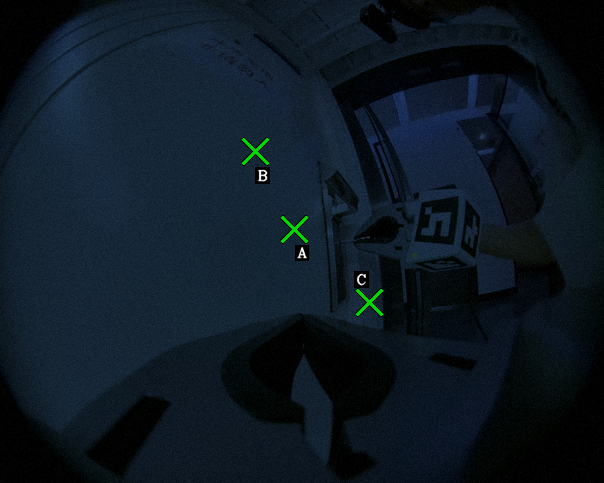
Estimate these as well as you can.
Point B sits 6.8 inches from the camera.
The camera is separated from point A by 8.2 inches.
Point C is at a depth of 12.5 inches.
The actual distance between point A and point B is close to 5.0 inches.
